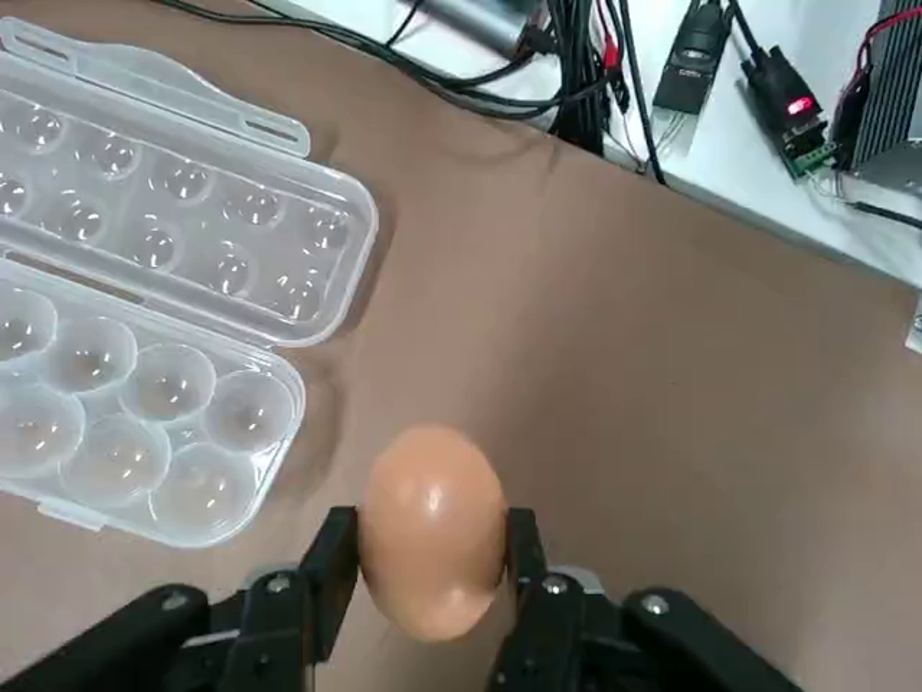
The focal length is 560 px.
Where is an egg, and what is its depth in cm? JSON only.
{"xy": [434, 508], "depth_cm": 14.5}
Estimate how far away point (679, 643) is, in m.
0.089
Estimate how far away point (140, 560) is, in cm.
32.4
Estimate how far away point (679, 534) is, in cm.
34.5
